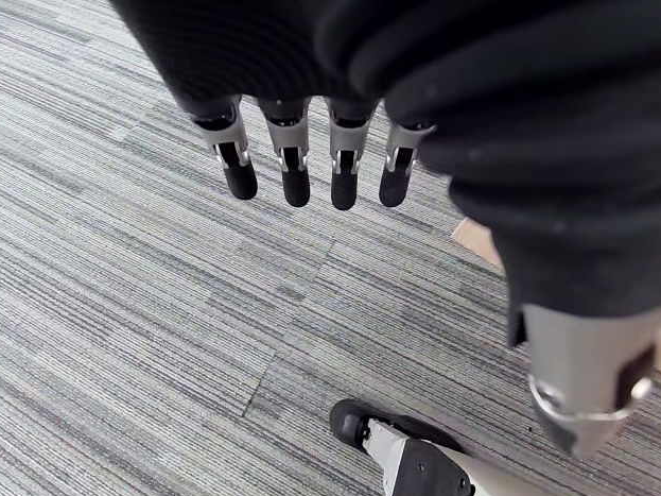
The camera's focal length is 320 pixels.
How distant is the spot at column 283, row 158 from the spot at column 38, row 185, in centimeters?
~65.6 cm
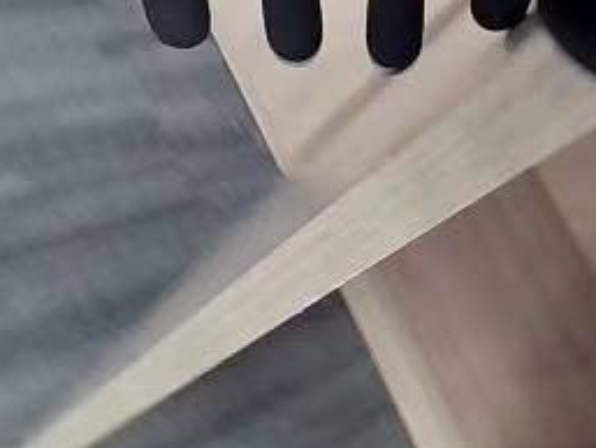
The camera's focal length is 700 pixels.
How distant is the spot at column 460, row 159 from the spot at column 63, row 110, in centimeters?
~65.2 cm
